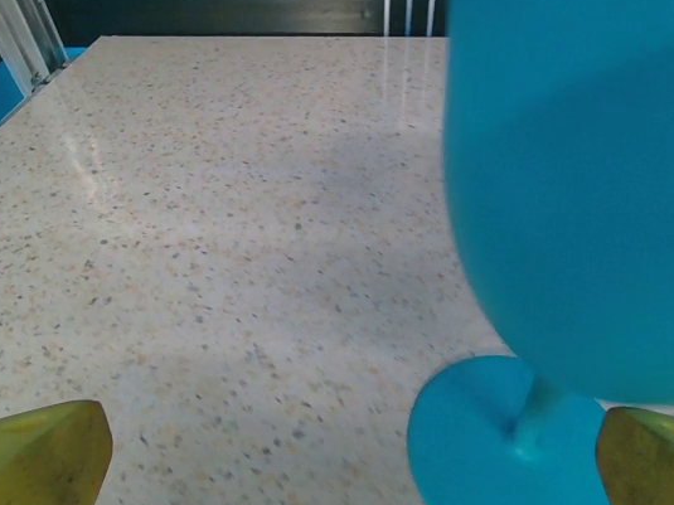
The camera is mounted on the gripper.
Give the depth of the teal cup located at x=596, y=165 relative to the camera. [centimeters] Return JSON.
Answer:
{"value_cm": 5.4}
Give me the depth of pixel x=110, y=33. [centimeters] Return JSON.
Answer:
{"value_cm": 45.4}
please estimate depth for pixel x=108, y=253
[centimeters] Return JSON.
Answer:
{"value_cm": 24.6}
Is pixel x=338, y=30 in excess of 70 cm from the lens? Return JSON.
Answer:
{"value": false}
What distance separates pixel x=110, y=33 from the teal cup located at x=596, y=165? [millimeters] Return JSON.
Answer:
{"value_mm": 505}
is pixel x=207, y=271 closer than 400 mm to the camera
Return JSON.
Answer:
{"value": true}
